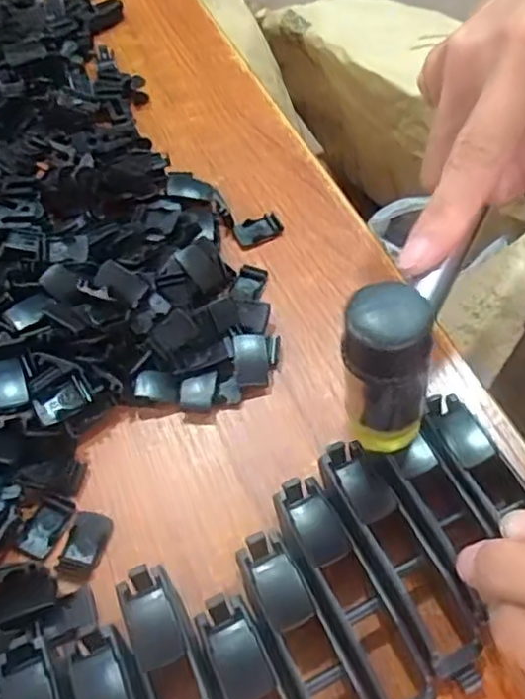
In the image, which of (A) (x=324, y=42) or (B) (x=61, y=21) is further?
(A) (x=324, y=42)

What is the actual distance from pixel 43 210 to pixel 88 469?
12.3 cm

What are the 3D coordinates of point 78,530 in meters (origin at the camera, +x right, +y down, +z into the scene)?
(-0.061, 0.059, 0.221)

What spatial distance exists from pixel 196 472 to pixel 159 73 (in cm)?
23.1

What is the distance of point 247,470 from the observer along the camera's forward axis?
0.761ft

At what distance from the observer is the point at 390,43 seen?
86.8cm

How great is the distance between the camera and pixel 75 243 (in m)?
0.272

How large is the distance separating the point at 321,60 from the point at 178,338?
73.7 centimetres

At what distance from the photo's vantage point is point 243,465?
23.3 cm

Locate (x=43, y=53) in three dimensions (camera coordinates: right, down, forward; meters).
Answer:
(-0.111, -0.150, 0.330)

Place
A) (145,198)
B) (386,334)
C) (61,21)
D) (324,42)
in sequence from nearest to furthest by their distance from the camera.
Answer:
(386,334)
(145,198)
(61,21)
(324,42)

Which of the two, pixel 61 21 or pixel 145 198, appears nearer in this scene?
pixel 145 198

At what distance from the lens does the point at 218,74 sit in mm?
356

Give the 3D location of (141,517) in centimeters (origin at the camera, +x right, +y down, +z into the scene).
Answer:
(-4.0, 5.6, 22.4)

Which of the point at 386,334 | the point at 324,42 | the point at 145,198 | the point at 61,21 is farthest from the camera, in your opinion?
the point at 324,42

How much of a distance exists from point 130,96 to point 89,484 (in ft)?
0.681

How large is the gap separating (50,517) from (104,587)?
0.030 metres

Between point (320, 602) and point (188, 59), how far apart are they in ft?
0.970

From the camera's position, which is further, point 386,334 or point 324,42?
point 324,42

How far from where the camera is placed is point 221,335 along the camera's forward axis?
255 mm

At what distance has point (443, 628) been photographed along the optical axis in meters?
0.201

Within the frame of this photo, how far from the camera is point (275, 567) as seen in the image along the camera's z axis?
0.198 m

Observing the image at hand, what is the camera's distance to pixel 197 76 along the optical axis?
355 mm
